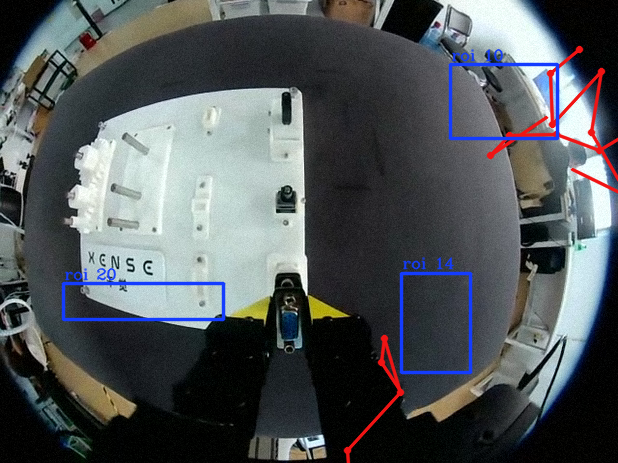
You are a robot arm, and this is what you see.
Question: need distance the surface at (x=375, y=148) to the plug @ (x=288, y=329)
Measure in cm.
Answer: 19.5

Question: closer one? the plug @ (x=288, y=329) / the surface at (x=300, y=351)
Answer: plug @ (x=288, y=329)

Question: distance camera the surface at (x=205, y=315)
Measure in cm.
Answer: 16.7

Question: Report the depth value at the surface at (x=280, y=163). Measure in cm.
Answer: 18.3

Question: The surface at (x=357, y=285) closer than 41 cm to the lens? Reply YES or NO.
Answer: YES

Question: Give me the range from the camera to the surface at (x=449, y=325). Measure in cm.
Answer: 19.6

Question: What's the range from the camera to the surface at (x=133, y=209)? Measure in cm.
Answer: 16.2

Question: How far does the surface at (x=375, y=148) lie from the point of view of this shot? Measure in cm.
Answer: 20.1

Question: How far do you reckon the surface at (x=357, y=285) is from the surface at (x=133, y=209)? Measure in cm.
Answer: 24.2

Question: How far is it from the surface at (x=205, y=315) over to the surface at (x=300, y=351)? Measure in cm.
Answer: 10.1

